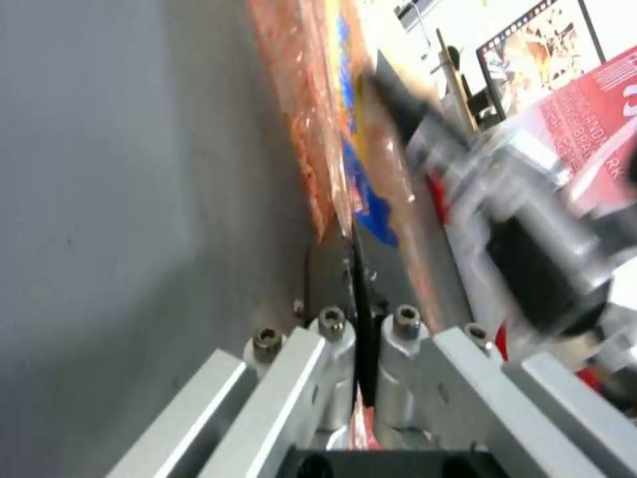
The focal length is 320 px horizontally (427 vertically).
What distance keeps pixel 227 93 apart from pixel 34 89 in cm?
7.5

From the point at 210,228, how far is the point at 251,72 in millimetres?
82

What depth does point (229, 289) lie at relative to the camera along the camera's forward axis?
0.117m

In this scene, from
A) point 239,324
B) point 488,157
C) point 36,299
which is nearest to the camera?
point 36,299

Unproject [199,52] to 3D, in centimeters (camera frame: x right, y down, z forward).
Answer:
(-5.3, -6.3, 14.3)

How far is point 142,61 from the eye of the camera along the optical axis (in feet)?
0.385

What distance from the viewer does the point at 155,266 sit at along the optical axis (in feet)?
0.322

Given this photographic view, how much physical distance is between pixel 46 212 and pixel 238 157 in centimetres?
7.4

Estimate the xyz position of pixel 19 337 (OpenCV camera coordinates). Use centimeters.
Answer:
(-6.5, 1.6, 6.9)

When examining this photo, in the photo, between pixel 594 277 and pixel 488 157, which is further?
pixel 488 157

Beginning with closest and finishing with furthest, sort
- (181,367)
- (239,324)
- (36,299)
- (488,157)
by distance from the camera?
(36,299) → (181,367) → (239,324) → (488,157)

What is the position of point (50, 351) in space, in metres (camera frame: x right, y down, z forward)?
(-0.061, 0.019, 0.073)

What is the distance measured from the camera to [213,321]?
0.354ft

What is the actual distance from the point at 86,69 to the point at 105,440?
0.082 m

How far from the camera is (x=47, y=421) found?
6.9 centimetres

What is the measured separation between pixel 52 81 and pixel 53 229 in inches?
1.35

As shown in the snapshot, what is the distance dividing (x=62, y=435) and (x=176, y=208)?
0.057 m

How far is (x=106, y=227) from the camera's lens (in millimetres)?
90

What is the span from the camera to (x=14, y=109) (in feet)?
0.267

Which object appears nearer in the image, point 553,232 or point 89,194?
point 89,194

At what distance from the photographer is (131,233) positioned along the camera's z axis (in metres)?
0.095

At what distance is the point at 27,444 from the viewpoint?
0.215 ft

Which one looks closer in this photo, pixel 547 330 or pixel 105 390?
pixel 105 390
